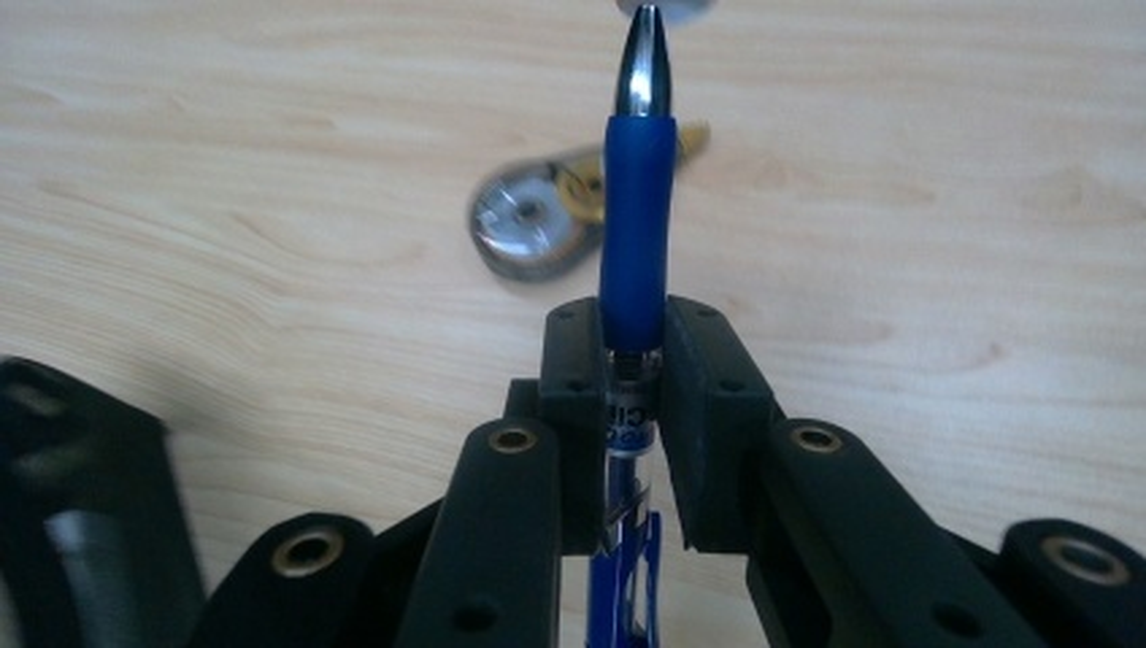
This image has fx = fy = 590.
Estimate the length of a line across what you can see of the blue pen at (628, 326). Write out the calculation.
True span ≈ 1.0 cm
Opposite edges: (605, 325), (661, 328)
Span in pixels = √((661 − 605)² + (328 − 325)²) = 56 px
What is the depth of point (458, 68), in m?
0.284
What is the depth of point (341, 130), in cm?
27.8
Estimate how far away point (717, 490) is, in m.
0.078
